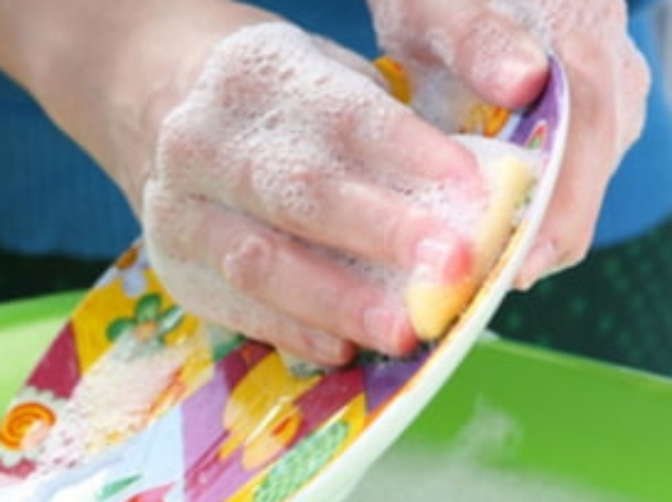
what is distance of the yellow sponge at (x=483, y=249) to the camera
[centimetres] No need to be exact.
83 cm
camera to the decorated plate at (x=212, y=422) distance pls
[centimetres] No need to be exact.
92 cm
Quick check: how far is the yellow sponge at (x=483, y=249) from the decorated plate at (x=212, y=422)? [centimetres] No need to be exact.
12 cm
